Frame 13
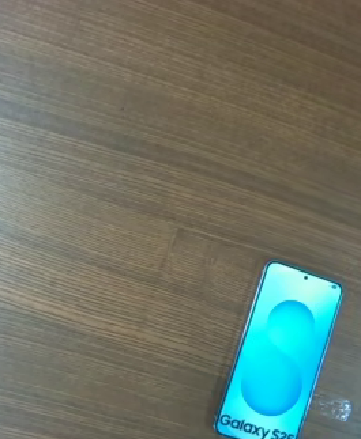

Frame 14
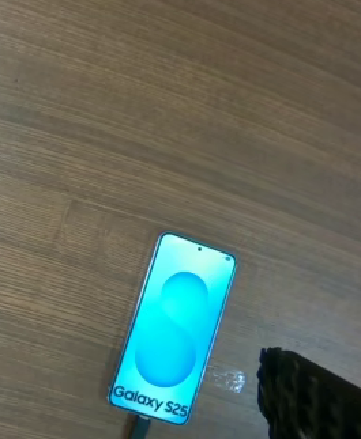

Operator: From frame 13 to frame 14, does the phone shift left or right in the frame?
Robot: left
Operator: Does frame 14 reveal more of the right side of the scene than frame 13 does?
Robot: yes
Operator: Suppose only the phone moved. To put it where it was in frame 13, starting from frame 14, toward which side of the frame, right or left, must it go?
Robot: right
